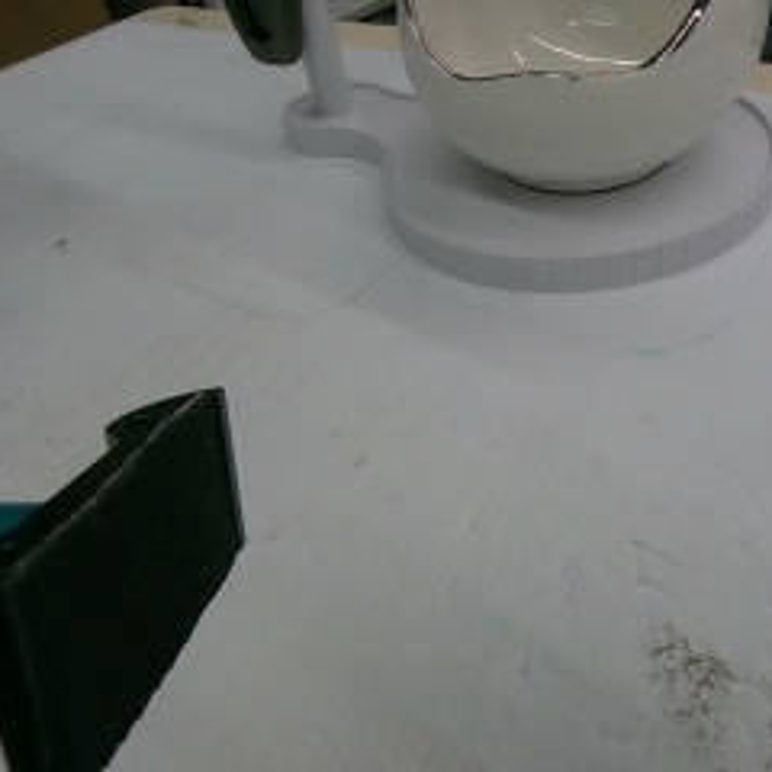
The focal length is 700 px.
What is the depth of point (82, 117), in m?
0.45
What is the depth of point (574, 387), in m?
0.22
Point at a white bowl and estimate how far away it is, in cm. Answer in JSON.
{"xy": [574, 88], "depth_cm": 22.0}
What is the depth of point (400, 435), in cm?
21.4
